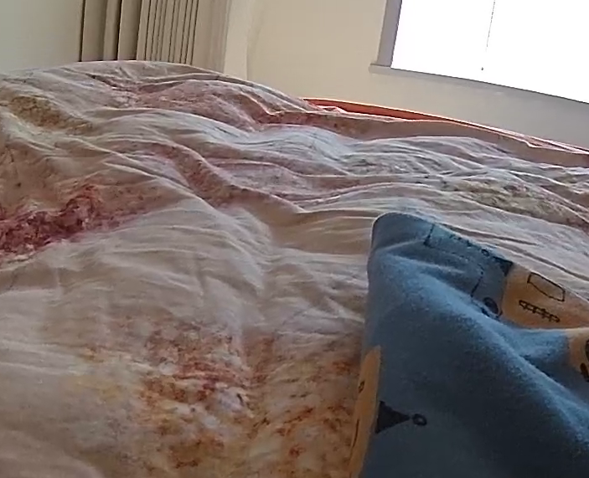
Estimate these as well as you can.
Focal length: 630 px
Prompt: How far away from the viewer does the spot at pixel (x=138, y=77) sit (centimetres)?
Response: 68.7

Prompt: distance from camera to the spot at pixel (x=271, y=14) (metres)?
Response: 2.696

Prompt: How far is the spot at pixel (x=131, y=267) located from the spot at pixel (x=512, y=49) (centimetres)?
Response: 340.2

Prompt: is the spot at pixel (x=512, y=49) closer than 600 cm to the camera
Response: yes

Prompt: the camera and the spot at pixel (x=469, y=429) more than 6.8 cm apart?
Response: yes

